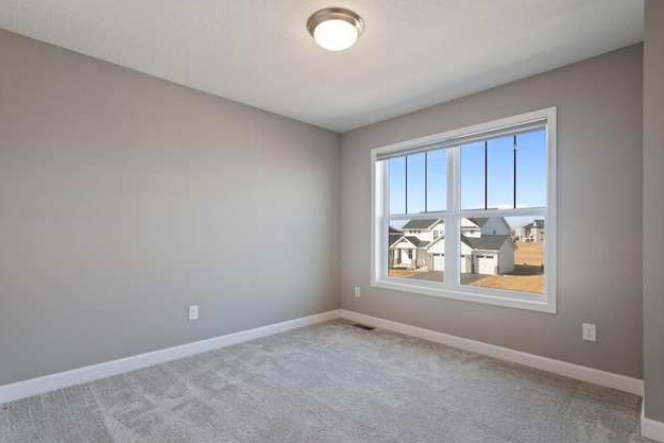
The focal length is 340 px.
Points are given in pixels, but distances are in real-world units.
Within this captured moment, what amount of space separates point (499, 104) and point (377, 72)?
1141 mm

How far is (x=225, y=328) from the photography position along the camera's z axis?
10.9 feet

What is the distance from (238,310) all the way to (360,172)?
212 cm

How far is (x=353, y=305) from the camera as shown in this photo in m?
4.27

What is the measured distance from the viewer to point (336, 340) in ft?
11.4

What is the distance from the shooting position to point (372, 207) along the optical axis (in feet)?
13.4

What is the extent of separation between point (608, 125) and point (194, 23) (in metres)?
2.91

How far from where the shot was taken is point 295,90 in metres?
3.18

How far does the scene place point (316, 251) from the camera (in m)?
4.16

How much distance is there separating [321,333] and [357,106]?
243 centimetres

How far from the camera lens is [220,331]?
10.8 feet

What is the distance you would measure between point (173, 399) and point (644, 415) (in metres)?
2.75

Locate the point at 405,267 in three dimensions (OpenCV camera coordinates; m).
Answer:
(0.85, 0.53, 3.96)

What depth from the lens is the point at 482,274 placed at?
10.7ft

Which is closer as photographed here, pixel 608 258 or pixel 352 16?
pixel 352 16

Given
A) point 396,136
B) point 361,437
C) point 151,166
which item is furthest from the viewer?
point 396,136

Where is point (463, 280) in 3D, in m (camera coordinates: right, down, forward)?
(1.30, 0.59, 3.37)

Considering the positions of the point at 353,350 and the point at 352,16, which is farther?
the point at 353,350

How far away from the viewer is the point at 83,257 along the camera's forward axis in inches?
99.4

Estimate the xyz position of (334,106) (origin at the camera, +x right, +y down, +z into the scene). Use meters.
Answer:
(0.02, -1.19, 3.56)

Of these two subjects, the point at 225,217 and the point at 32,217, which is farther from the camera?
the point at 225,217

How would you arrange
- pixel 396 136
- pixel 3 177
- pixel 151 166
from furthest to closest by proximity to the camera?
pixel 396 136
pixel 151 166
pixel 3 177

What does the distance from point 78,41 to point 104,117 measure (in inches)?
20.1
